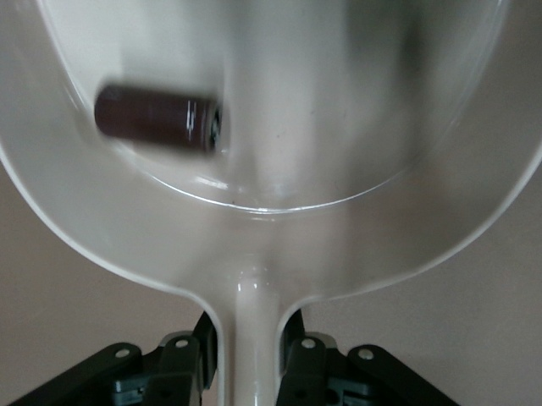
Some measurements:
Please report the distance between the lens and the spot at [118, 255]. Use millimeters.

144mm.

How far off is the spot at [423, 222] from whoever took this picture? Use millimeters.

147mm.

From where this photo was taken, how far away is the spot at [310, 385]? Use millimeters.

88mm.

